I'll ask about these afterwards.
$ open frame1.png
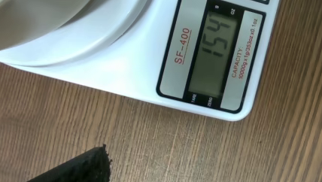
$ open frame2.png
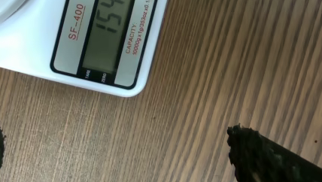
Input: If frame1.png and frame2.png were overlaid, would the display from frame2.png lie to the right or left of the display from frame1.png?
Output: Left.
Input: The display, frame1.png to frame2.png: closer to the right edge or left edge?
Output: Left edge.
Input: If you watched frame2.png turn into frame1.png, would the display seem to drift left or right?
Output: Right.
